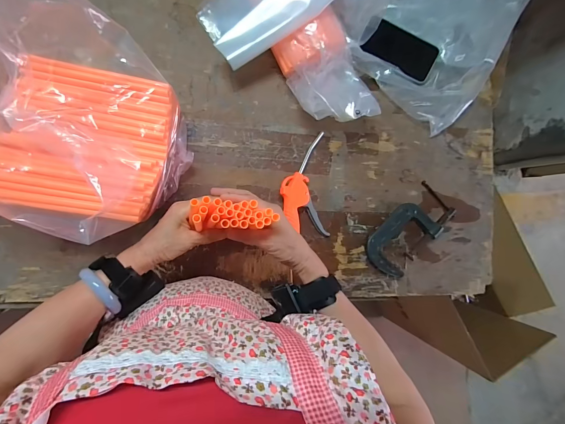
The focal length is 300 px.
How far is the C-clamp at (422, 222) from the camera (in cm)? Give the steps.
Edge pixels: (439, 197), (374, 268)
Real size ≈ 18.5 cm
Size in pixels = √((439 − 374)² + (268 − 197)²) = 96 px
Distance from the camera = focal length × real size / size in pixels = 300 × 18.5 / 96 = 57.8 cm
